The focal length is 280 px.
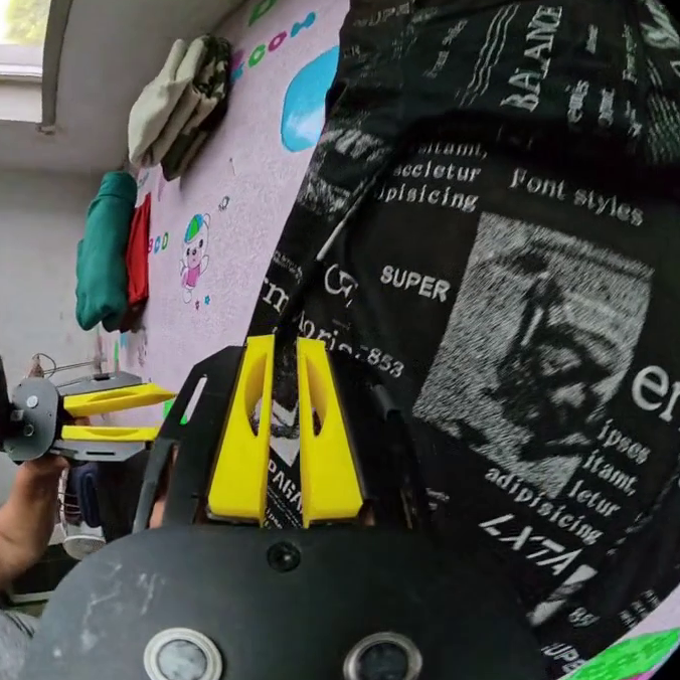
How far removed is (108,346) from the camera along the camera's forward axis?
38.89 inches

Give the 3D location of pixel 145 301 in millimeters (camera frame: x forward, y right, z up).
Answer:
(584, -478, 97)

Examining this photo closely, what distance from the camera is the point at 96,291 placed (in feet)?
1.680

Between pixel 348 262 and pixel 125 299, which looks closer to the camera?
pixel 348 262

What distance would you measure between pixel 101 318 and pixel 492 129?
0.805m

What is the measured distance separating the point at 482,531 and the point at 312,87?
440 mm

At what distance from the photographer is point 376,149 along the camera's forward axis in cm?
18.6

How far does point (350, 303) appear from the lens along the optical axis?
8.71 inches

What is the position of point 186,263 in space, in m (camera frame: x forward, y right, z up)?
(0.429, -0.262, 0.136)

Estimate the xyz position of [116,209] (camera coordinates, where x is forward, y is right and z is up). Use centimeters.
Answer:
(54.6, -58.2, 35.7)

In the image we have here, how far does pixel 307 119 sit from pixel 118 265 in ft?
1.979

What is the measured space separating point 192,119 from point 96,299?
1.582ft

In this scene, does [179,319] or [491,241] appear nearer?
[491,241]

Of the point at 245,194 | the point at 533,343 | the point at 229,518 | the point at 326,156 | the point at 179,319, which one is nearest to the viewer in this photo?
the point at 229,518

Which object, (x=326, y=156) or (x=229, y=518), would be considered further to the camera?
(x=326, y=156)

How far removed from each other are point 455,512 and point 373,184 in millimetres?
244

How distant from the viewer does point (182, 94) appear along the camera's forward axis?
0.981ft

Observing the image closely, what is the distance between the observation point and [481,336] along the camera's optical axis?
16.7 cm

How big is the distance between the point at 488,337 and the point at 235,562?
0.170 metres

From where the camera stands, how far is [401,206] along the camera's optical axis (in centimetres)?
19.2

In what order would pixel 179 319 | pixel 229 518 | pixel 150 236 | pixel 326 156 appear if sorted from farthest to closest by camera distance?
pixel 150 236 → pixel 179 319 → pixel 326 156 → pixel 229 518

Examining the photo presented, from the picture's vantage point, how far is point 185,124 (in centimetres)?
35.2

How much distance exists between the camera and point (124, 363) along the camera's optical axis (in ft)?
2.503
